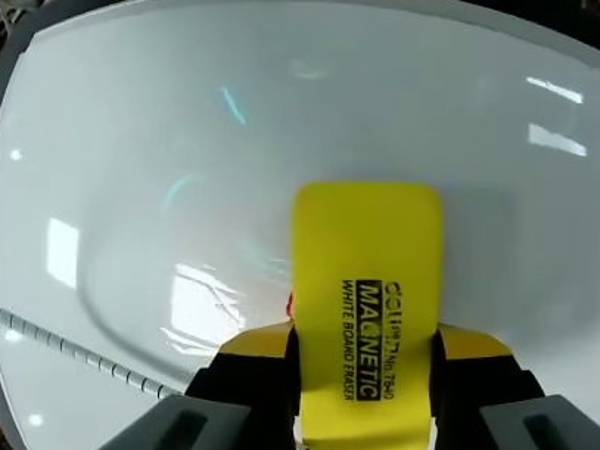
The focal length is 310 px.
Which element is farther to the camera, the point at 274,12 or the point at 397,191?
the point at 274,12

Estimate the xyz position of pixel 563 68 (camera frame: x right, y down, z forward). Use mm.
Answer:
(134, -80, 102)

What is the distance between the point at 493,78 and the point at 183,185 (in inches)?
6.06

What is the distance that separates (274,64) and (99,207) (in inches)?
4.88

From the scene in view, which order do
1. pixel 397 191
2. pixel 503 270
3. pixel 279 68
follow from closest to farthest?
pixel 397 191 → pixel 503 270 → pixel 279 68

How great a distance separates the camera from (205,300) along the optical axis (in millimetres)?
136

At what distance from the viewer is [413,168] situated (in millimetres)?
119

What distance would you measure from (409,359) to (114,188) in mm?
161

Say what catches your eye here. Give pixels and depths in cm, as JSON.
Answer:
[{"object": "eraser", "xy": [369, 300], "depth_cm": 8.9}]

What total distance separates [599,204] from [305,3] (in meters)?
0.183

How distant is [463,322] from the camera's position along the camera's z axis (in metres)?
0.114

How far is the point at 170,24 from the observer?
5.80 inches

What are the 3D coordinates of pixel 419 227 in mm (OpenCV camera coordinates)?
(35, 1, 87)

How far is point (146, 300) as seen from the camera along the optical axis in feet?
0.470

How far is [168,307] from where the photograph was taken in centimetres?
14.0

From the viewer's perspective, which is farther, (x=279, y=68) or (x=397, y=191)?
(x=279, y=68)

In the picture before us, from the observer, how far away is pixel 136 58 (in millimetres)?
151

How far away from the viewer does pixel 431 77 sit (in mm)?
118
